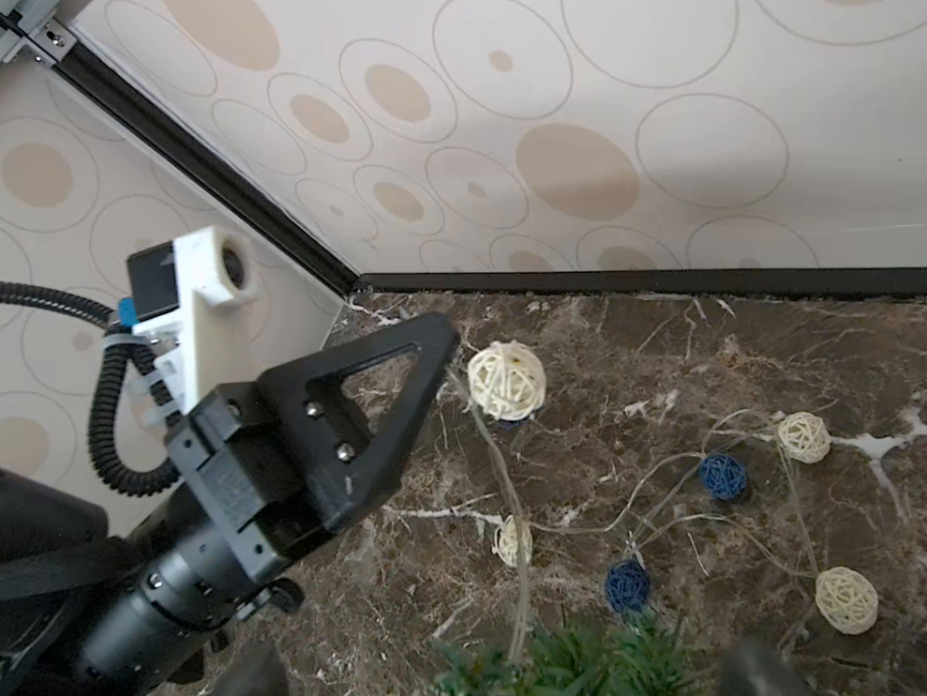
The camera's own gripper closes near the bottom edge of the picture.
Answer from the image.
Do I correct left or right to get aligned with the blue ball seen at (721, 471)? right
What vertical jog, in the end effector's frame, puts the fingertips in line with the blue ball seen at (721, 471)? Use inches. down: 7.2
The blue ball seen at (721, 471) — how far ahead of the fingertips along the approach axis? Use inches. 10.6
